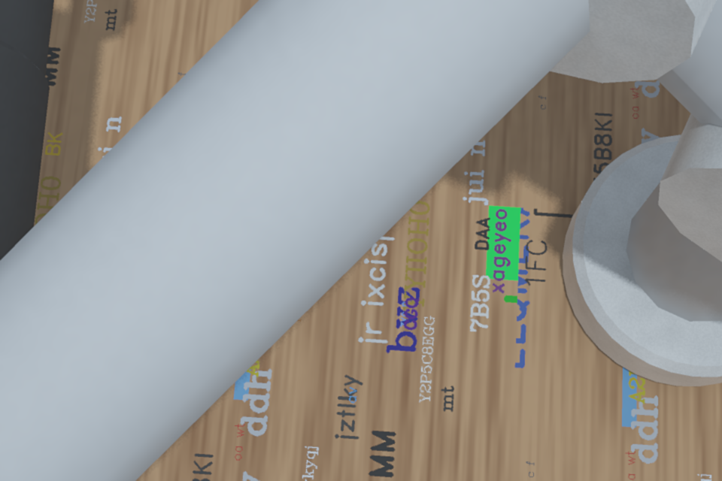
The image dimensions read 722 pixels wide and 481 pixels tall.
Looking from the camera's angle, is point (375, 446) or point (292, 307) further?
point (375, 446)

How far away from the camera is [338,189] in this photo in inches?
11.06

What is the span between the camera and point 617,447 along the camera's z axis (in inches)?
21.17

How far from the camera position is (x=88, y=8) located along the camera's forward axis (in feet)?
1.949

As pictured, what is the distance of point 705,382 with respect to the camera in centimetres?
53.1

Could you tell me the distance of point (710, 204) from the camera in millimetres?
361

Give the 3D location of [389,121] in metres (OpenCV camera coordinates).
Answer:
(0.007, -0.027, 0.279)

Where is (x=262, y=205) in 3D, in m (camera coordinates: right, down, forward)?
(-0.022, -0.008, 0.278)

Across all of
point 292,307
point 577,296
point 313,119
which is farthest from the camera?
point 577,296

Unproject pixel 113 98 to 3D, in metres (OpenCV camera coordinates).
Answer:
(-0.118, -0.068, 0.582)

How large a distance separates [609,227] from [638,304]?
0.117 feet

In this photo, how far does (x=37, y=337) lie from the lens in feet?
0.921

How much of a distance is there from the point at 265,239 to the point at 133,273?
3.1cm

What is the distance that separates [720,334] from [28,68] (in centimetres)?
31.3

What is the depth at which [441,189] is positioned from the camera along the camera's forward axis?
1.868 feet

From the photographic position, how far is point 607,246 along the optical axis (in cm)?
52.6

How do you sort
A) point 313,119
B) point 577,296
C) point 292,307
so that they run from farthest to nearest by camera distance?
1. point 577,296
2. point 292,307
3. point 313,119

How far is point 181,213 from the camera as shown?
278mm

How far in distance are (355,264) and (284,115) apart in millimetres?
286

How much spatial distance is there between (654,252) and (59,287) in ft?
0.908

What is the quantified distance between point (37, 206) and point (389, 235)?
16.5 cm

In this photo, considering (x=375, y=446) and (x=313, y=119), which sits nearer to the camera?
(x=313, y=119)
